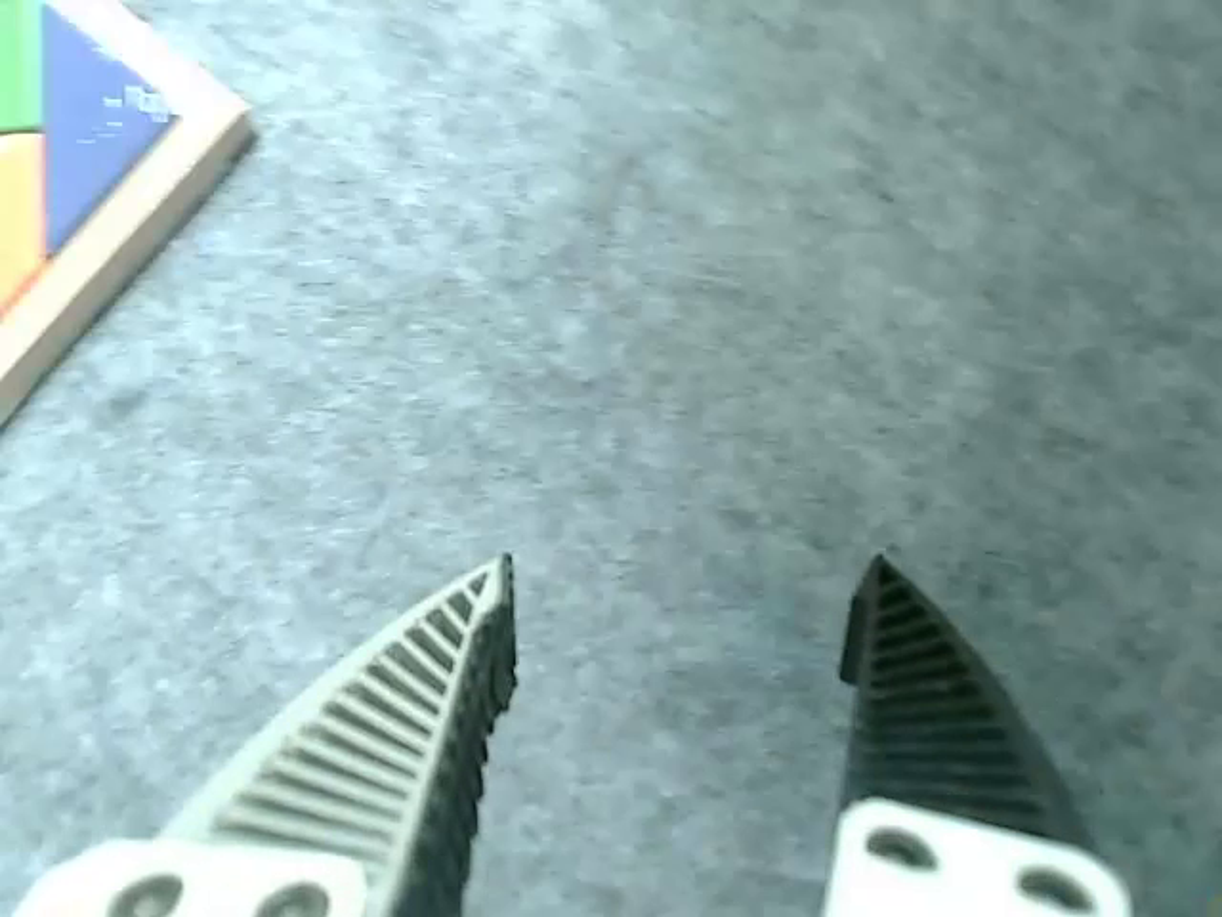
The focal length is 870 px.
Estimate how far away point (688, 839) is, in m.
0.179
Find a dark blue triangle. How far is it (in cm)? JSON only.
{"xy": [104, 115], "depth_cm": 18.5}
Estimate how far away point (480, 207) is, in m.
0.192
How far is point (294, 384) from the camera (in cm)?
18.9
